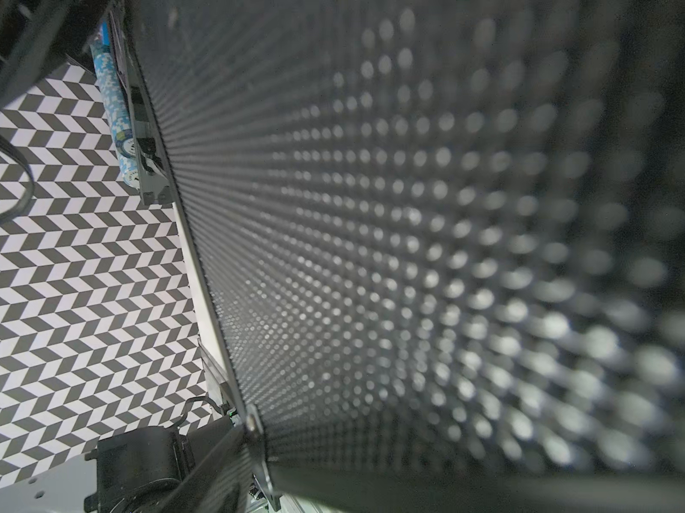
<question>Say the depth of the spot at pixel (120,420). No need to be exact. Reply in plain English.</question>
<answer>It's roughly 618 millimetres from the lens.</answer>
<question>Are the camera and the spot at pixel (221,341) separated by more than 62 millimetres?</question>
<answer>yep</answer>
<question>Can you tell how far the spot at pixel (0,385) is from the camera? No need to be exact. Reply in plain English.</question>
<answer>I'd estimate 489 millimetres.</answer>
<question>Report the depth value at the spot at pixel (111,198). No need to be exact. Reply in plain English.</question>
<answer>564 millimetres or so.</answer>
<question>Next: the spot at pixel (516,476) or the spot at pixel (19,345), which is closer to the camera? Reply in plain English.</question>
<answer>Pretty sure it's the spot at pixel (516,476).</answer>
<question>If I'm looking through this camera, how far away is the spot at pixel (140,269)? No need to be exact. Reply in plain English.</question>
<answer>The camera is 609 millimetres from the spot at pixel (140,269).</answer>
